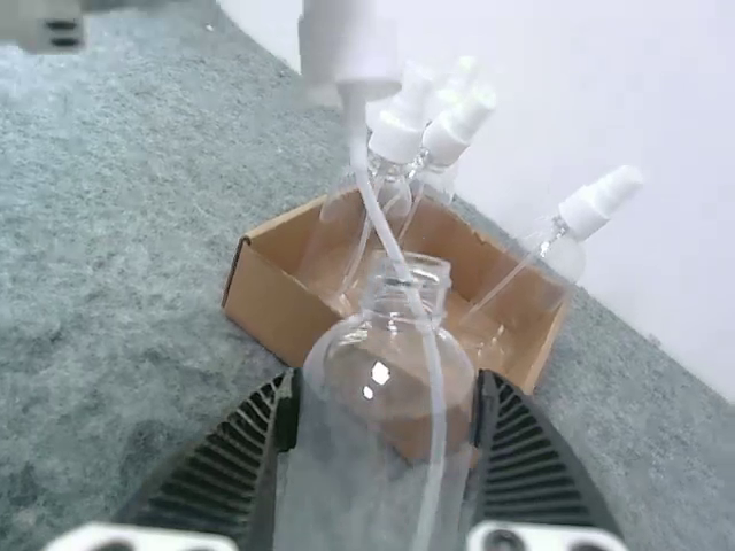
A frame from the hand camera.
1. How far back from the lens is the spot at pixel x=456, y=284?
14.7 inches.
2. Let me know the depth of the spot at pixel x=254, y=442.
4.1 inches.
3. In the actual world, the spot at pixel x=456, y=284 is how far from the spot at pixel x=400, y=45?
10.6 inches.
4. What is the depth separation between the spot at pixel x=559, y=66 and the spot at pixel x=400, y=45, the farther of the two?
2.9 inches.
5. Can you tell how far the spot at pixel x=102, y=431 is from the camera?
8.4 inches.
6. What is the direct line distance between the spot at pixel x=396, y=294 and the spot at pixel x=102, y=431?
6.0 inches.
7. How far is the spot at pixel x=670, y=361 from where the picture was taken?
17.0 inches.
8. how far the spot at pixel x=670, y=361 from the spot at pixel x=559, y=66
10.3 inches.
